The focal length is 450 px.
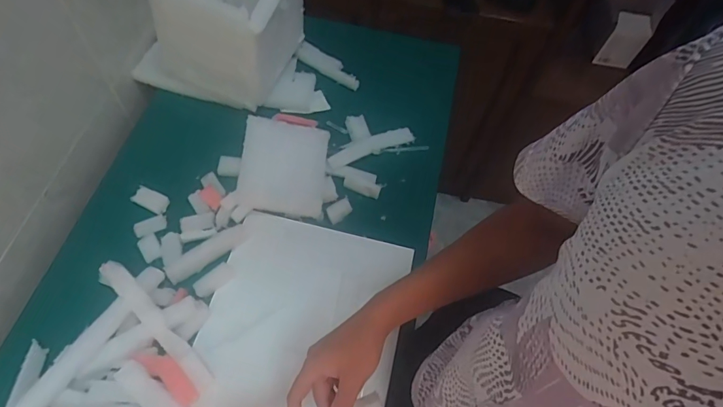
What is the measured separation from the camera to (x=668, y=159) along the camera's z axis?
239 millimetres

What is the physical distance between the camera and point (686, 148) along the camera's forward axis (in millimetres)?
231

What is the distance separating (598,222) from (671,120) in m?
0.07

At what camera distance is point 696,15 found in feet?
3.51

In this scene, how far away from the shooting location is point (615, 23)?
4.036 ft

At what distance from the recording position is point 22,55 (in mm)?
658

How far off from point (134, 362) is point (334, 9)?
946 millimetres

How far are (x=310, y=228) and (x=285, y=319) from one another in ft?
0.52

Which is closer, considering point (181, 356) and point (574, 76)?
point (181, 356)

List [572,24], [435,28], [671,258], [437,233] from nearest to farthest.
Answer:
1. [671,258]
2. [435,28]
3. [572,24]
4. [437,233]

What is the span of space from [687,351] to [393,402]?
1.776ft

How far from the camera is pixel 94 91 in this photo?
0.81 metres

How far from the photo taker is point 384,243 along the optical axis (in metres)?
0.79

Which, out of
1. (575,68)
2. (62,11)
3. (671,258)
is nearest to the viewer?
(671,258)

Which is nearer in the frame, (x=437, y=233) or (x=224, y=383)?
(x=224, y=383)

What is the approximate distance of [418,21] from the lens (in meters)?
1.02

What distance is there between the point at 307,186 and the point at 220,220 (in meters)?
0.16

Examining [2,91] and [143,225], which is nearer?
[2,91]

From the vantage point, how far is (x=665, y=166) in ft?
0.78

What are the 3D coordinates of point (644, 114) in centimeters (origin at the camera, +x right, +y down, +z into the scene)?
(16.4, -5.1, 26.4)

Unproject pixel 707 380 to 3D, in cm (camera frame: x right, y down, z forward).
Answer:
(15.3, 7.8, 20.2)

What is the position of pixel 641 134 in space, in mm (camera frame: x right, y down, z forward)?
(161, -40, 262)

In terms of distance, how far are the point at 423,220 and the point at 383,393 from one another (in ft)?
0.99
